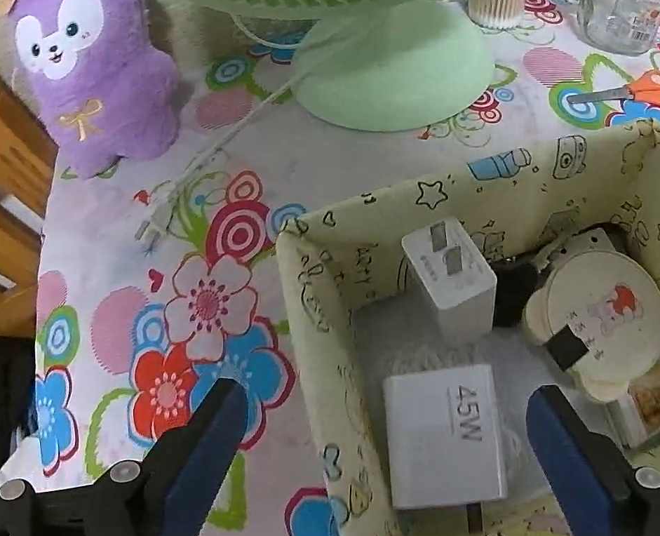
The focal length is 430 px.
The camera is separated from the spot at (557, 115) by 28.4cm.
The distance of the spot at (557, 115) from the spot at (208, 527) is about 37.5cm.
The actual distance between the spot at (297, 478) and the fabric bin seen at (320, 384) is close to 10.7cm.
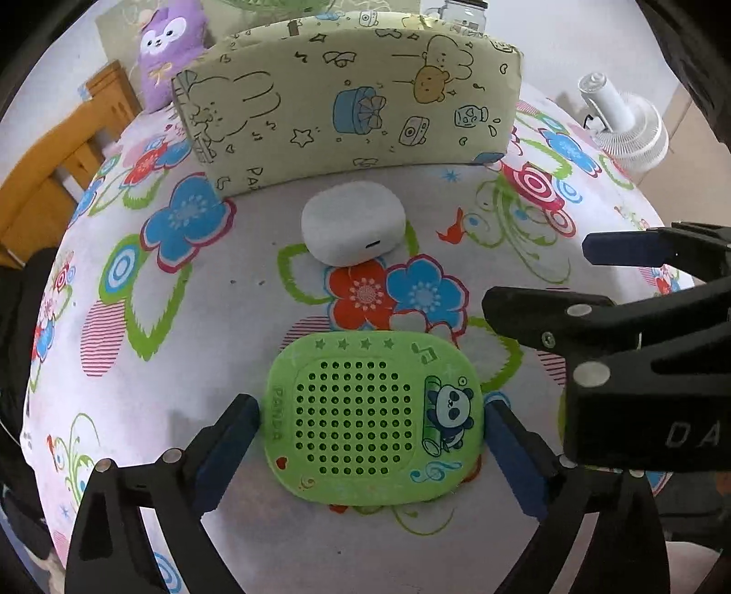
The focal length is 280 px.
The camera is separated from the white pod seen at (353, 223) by 12.7cm.
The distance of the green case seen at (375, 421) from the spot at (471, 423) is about 3.9cm.
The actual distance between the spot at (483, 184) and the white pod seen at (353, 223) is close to 10.8cm.
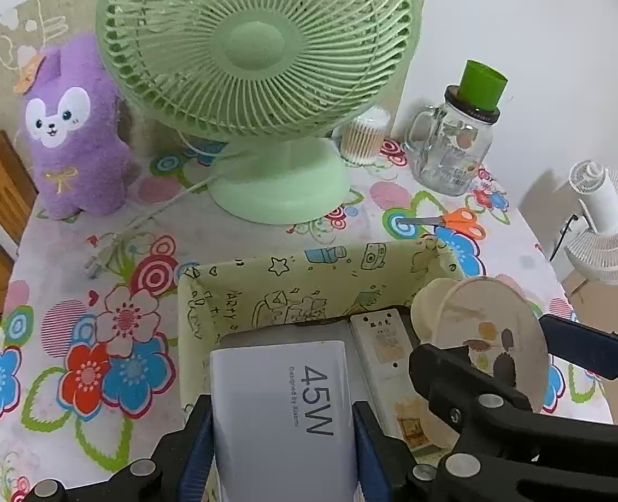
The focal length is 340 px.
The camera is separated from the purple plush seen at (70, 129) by 27.8cm.
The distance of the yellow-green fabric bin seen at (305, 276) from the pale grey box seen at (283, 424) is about 14.0cm.
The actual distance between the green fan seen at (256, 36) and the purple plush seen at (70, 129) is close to 24.6cm.
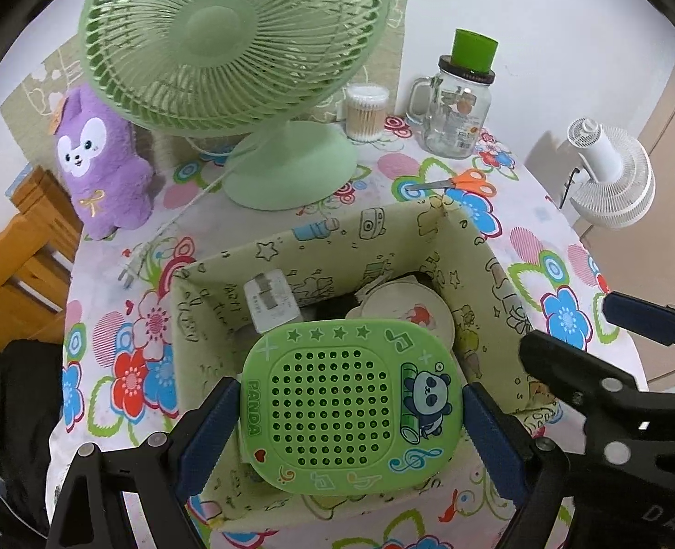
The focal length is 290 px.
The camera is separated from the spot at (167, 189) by 34.3cm.
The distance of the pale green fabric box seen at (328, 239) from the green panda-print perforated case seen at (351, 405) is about 10.2cm.
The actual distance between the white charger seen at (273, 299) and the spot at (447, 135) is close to 31.5cm.
